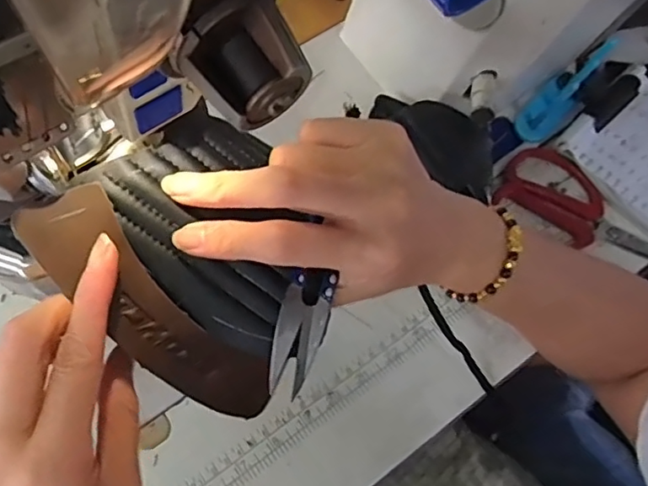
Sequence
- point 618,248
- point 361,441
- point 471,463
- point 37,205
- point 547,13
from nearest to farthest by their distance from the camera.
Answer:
point 37,205
point 547,13
point 361,441
point 618,248
point 471,463

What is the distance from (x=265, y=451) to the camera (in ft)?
1.220

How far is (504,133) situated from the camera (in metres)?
0.485

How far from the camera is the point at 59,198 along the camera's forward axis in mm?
211

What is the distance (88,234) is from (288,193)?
7.9 cm

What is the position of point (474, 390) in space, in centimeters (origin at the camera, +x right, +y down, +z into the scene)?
(9.7, 9.7, 39.9)

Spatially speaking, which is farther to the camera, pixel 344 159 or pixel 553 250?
pixel 553 250

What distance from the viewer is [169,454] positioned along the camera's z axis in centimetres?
36.5

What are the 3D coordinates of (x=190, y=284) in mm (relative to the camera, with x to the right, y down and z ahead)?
(-57, 18, 240)

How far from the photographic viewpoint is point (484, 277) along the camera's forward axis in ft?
1.003

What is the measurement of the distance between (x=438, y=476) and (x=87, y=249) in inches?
16.66

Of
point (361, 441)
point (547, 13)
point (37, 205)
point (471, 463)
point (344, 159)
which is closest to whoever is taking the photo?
point (37, 205)

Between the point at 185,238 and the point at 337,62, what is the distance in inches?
11.70

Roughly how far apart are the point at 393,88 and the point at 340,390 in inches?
9.17

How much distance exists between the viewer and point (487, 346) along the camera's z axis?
411 millimetres

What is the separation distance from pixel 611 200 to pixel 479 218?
20.5 cm

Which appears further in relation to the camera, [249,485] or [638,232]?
[638,232]

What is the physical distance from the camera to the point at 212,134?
0.814 ft

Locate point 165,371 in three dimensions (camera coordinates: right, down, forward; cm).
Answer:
(-6.7, 5.4, 23.9)

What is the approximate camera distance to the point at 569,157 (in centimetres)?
46.3

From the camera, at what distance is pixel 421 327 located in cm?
41.5

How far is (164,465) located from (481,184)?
0.296m

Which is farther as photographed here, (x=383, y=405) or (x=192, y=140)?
(x=383, y=405)
